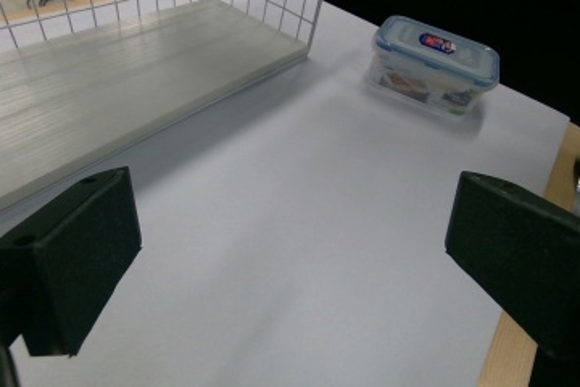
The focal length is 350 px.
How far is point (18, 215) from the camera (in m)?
0.21
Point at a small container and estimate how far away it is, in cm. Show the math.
Position in the image: (434, 65)
Edges: (373, 48), (489, 90)
Size in pixels = √((489 - 373)² + (90 - 48)²) = 123 px
Actual size ≈ 12.0 cm
Distance from the camera = focal length · actual size / size in pixels = 350 · 12.0 / 123 = 34.1 cm
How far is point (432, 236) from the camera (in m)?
0.26
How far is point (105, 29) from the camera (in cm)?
34.8
